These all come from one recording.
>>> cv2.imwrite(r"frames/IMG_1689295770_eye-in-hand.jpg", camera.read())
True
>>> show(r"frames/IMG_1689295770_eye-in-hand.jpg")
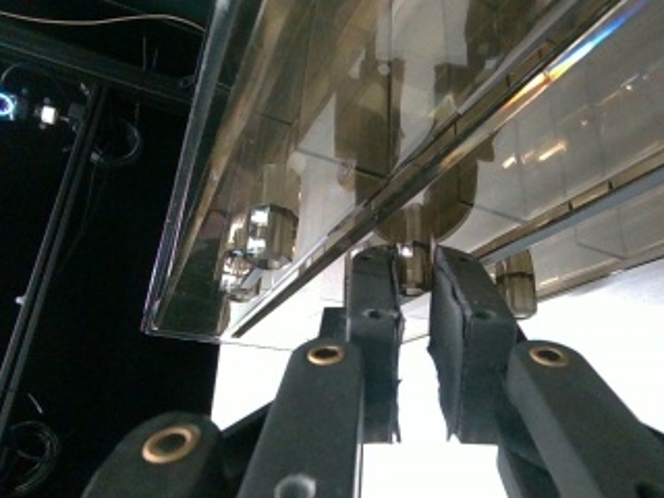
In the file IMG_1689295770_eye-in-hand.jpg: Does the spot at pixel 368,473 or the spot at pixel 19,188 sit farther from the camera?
the spot at pixel 19,188
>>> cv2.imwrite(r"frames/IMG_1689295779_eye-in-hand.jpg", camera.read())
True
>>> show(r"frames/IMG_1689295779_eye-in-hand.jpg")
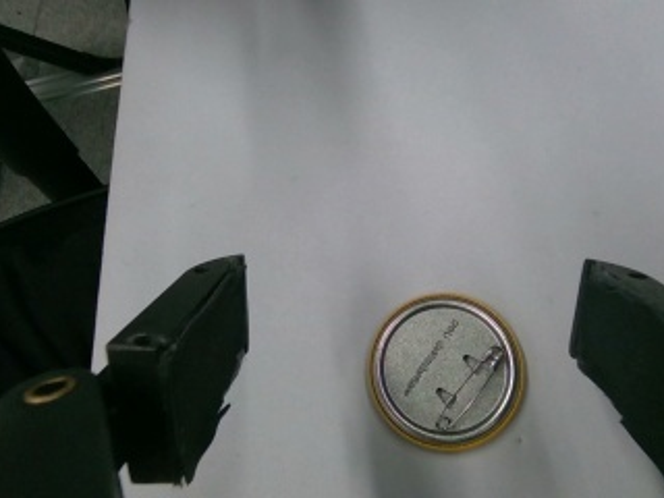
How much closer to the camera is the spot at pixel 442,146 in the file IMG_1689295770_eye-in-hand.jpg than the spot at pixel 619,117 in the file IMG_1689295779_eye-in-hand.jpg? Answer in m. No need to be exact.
0.09 meters
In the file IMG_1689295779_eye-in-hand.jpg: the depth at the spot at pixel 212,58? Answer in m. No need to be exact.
0.21 meters
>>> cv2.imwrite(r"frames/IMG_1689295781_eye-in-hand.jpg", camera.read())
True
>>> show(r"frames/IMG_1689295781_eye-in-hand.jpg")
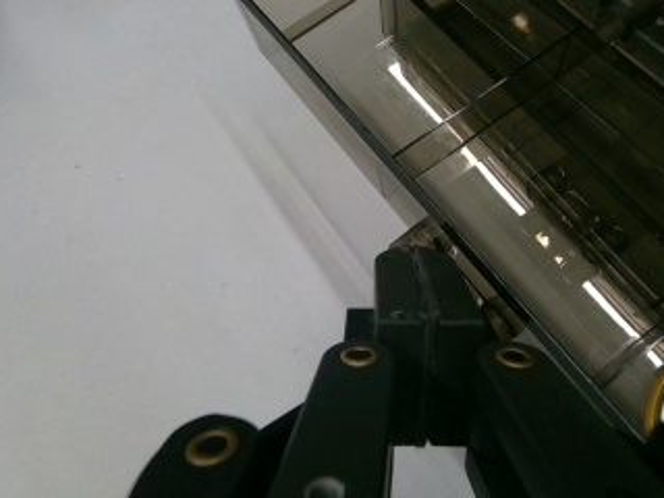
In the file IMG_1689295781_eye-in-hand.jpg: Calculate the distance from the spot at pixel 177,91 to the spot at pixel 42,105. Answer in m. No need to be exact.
0.07 meters
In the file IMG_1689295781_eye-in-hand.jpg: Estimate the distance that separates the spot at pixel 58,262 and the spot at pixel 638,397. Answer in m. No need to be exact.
0.21 meters
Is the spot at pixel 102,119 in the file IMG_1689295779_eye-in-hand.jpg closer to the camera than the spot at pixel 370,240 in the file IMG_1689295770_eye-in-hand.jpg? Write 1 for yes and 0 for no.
0
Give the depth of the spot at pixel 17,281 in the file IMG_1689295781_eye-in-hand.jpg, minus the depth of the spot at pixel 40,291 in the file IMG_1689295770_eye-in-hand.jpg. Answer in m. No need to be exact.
-0.97 meters
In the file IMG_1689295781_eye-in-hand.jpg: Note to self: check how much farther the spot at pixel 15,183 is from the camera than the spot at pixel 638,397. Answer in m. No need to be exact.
0.09 meters
